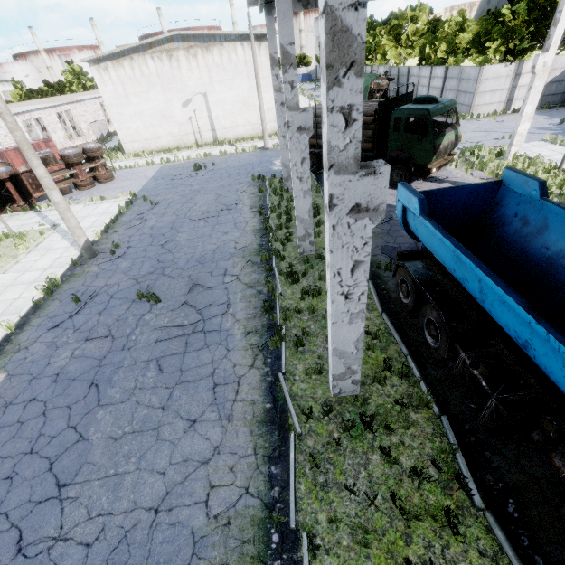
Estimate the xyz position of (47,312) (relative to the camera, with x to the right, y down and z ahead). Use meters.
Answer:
(-8.28, 1.05, 10.17)

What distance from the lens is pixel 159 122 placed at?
93.5ft

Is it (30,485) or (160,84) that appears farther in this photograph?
(160,84)

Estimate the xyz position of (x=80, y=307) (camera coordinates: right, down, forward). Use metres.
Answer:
(-7.03, 0.89, 10.08)

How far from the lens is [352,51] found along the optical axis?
110 inches

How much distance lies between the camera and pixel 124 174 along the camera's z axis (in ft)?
80.6

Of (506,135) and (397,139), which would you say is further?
(506,135)

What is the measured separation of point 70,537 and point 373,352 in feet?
22.4

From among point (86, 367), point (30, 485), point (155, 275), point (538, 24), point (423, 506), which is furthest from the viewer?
point (538, 24)

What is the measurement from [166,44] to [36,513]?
106 ft

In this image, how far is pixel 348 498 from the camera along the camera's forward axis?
4.94 meters

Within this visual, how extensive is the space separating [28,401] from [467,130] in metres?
30.1

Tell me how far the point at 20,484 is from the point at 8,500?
270 mm

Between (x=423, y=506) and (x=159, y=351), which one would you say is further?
(x=159, y=351)

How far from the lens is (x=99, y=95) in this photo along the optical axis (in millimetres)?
44791

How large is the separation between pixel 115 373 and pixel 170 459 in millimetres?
3098

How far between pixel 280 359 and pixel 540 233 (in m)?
6.57

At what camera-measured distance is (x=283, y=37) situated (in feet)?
24.0

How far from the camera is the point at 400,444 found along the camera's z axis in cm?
551

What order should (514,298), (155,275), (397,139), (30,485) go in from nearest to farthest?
(514,298)
(30,485)
(155,275)
(397,139)

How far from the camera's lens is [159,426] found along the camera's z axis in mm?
6353

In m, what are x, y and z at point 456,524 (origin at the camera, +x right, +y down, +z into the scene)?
(2.72, 3.78, 4.51)

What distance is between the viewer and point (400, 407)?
6077 millimetres
